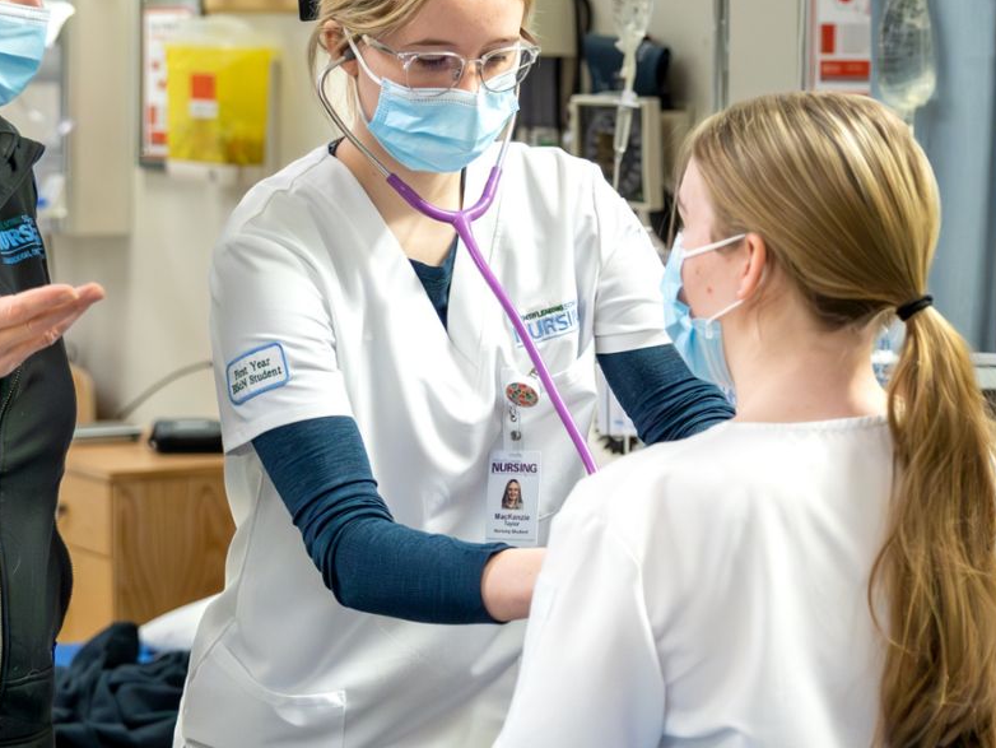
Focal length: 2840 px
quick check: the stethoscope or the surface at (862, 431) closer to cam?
The surface at (862, 431)

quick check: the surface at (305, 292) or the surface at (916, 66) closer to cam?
The surface at (305, 292)

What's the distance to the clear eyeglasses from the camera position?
2.35 metres

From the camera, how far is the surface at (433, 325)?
2.37 metres

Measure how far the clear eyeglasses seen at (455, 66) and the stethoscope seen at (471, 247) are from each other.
0.15 metres

